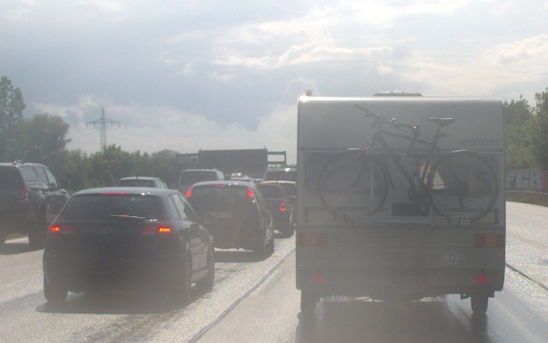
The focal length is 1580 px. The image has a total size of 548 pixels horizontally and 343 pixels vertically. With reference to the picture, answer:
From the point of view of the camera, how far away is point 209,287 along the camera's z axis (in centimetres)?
2114

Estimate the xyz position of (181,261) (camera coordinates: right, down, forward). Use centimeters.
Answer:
(-107, 104, 1823)

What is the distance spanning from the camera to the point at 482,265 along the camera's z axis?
51.6 feet

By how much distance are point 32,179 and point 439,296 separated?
57.6 ft

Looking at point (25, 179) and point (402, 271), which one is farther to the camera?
point (25, 179)

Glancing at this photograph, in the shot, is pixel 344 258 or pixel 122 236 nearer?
pixel 344 258

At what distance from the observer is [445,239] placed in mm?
15688

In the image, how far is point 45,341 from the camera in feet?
48.0

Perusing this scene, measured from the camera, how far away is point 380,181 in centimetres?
1594

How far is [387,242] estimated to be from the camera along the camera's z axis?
15749 millimetres

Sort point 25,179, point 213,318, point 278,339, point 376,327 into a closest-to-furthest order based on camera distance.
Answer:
point 278,339, point 376,327, point 213,318, point 25,179

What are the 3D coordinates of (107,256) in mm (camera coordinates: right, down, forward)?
(-1919, 976, 18166)

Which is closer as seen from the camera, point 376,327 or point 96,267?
point 376,327

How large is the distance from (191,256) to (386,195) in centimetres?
332

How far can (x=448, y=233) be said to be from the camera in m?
15.7

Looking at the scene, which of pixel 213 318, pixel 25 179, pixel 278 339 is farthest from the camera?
pixel 25 179

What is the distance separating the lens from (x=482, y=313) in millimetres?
15711

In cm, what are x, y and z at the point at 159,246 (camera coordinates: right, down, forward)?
(-132, 85, 1816)

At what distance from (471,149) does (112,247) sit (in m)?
4.66

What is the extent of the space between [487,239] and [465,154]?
872mm

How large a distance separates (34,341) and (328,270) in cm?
307

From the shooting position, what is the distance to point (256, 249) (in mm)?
29549

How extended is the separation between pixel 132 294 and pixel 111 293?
0.24 meters
